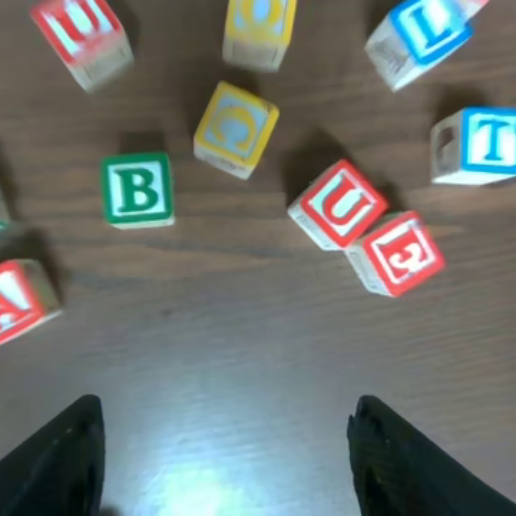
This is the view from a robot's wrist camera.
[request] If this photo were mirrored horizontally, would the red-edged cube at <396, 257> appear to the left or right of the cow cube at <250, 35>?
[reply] left
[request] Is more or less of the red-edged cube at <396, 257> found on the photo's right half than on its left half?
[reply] more
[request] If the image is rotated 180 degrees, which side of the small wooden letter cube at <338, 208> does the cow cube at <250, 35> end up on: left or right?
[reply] right
